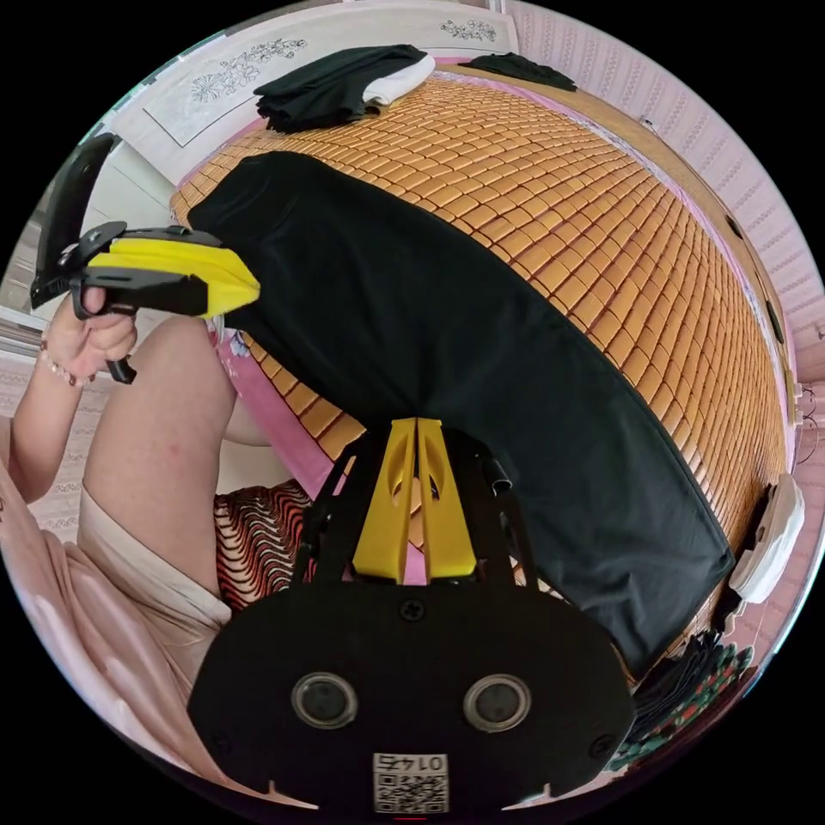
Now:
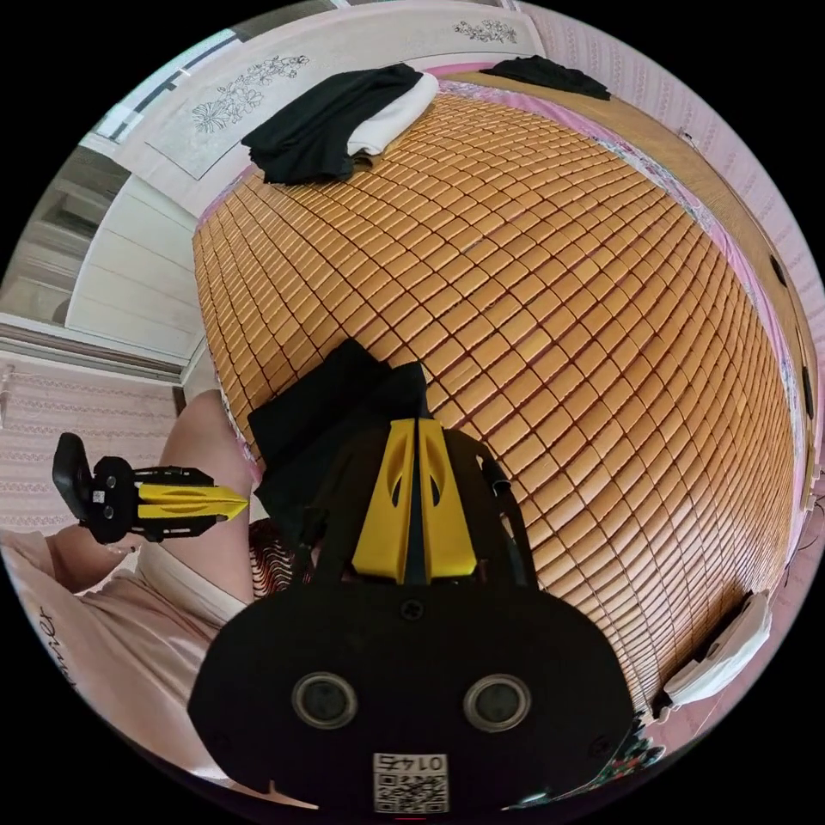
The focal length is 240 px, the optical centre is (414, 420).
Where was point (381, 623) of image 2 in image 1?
on the gripper
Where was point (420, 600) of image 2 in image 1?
on the gripper
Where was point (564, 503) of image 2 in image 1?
[617, 339]
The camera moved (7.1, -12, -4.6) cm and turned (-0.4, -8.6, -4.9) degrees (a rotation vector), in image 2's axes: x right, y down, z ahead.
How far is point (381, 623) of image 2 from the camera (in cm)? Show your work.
Same point in image 1: it moves with the camera, so can't triangulate
Depth by eye ≈ 4.1 cm
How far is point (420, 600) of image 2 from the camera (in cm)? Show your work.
Same point in image 1: it moves with the camera, so can't triangulate
Depth by eye ≈ 4.5 cm
